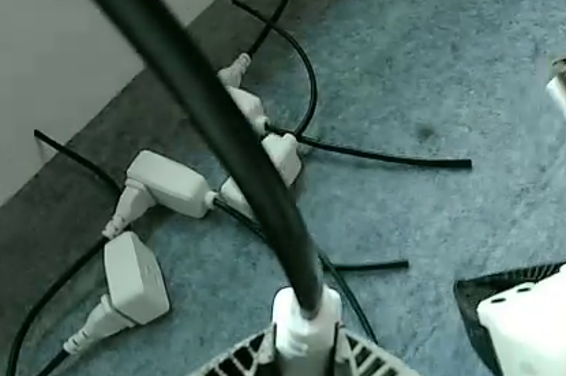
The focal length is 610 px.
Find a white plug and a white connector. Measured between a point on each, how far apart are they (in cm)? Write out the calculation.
White plug: at (137, 300), depth ≈ 33.1 cm
White connector: at (304, 341), depth ≈ 12.4 cm
Difference across the image ≈ 9.5 cm
Depth difference = 33.1 - 12.4 = 20.7 cm
Total distance = √(difference across the image² + depth difference²) = √(9.5² + 20.7²) = 22.8 cm
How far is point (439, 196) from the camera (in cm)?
34.6
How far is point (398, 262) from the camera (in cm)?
32.9
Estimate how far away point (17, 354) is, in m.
0.347
